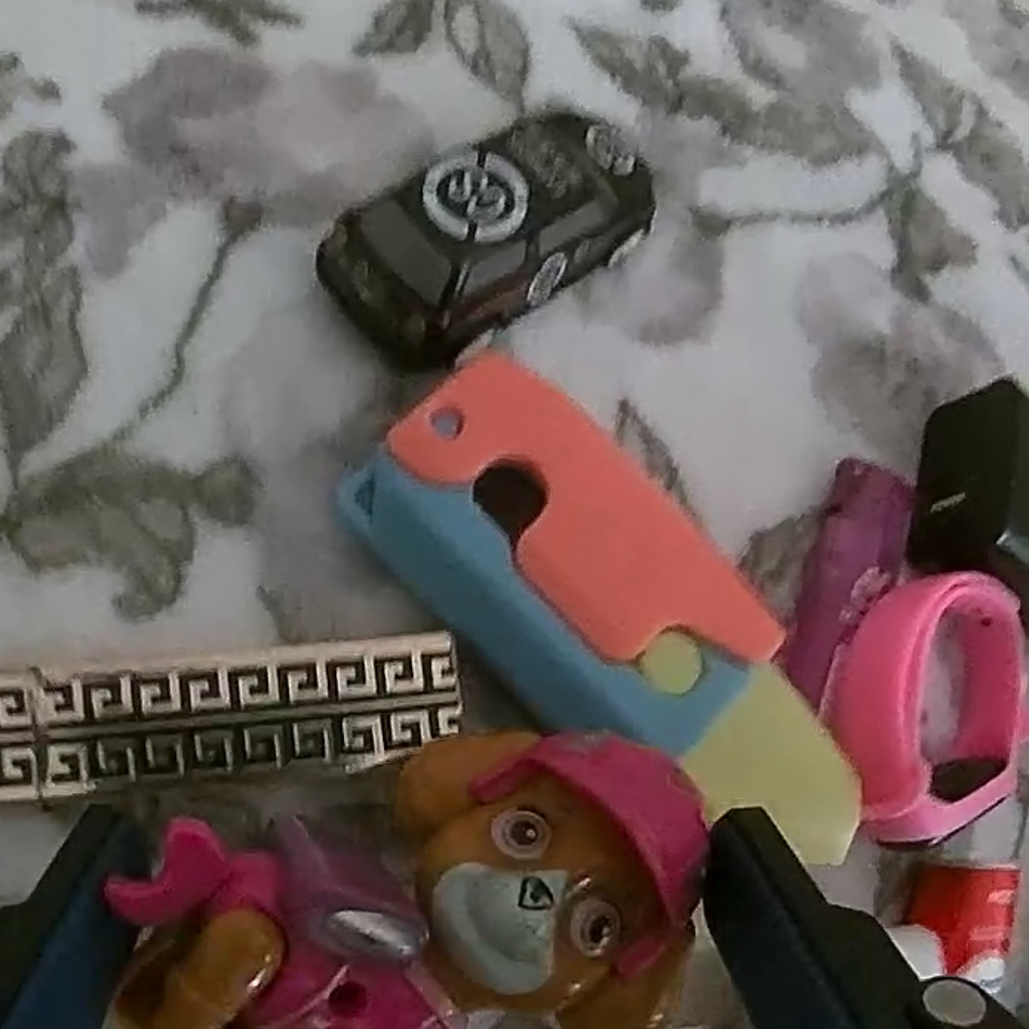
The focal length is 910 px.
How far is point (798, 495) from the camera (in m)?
0.177
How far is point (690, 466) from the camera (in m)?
0.173
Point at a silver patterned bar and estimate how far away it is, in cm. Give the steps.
Position in the image: (202, 730)
Opposite edges: (195, 663), (206, 778)
Span in pixels = √((206 - 195)² + (778 - 663)²) = 116 px
Actual span ≈ 1.7 cm
Distance from the camera = focal length · actual span / span in pixels = 910 · 1.7 / 116 = 13.3 cm
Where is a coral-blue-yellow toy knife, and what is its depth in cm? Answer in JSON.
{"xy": [587, 589], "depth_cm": 14.0}
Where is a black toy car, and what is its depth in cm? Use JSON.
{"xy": [491, 233], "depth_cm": 14.4}
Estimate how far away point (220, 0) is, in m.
0.173
